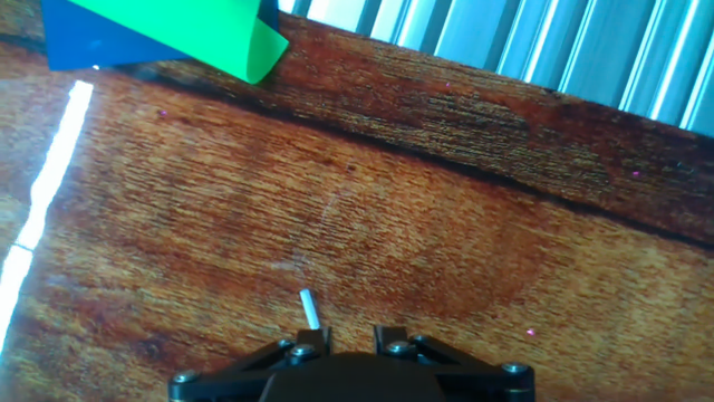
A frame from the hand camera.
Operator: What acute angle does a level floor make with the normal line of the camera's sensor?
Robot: About 87 deg.
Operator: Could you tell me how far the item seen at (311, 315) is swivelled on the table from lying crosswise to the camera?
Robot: About 75 deg.
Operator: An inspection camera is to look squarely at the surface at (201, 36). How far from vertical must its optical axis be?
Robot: About 12 deg.
